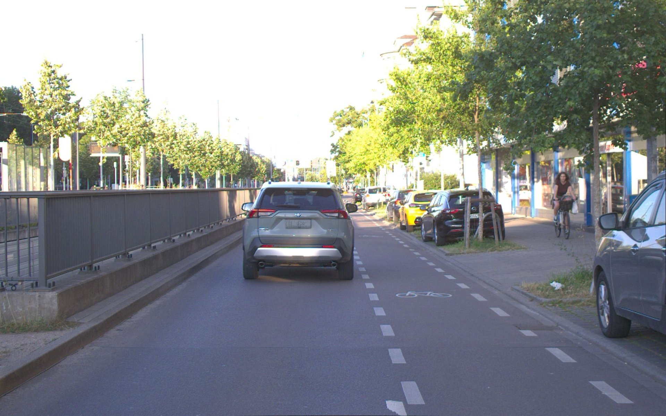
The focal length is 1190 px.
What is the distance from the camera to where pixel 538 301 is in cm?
1621

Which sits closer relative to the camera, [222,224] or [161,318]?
[161,318]

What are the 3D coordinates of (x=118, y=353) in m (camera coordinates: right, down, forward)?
(-2.03, 1.42, 11.38)

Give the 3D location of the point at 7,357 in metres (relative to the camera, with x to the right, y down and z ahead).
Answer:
(-2.77, 1.31, 10.18)

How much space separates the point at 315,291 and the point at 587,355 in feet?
24.9

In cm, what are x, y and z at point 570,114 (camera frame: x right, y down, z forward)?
(303, -112, 1497)

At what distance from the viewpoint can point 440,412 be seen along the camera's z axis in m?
8.39

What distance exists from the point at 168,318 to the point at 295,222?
185 inches

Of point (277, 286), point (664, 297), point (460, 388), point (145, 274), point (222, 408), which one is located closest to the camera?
point (222, 408)

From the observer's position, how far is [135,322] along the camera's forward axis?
13826 millimetres

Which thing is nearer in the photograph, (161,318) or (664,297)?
(664,297)

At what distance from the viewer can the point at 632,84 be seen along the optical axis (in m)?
14.8

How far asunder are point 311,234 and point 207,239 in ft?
22.1

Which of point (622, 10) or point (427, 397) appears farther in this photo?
point (622, 10)

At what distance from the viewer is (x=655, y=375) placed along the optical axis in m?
9.89

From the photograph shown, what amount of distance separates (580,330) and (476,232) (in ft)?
52.2

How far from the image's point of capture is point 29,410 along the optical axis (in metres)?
8.30

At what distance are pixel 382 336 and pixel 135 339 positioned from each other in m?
2.62

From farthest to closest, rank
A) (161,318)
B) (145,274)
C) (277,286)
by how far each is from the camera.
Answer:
(277,286) > (145,274) > (161,318)

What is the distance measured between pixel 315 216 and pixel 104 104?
34.8m

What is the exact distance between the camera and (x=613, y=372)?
10265 millimetres

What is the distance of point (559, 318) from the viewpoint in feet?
47.0

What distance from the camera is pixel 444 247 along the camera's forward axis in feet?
103
